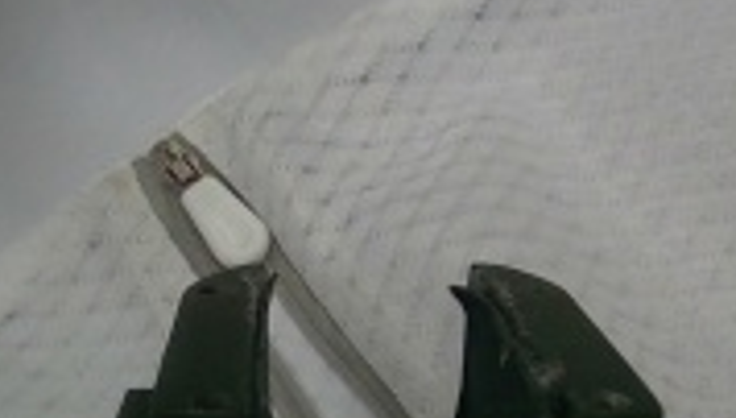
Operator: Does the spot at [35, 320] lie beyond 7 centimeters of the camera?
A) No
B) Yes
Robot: B
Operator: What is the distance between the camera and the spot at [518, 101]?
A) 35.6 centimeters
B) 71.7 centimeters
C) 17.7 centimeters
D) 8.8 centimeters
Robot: C
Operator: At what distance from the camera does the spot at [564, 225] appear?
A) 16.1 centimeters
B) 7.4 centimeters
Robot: A
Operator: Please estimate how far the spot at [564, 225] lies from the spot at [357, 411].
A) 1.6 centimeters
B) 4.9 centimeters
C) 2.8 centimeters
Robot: B
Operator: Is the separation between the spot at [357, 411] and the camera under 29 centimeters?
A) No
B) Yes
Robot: B
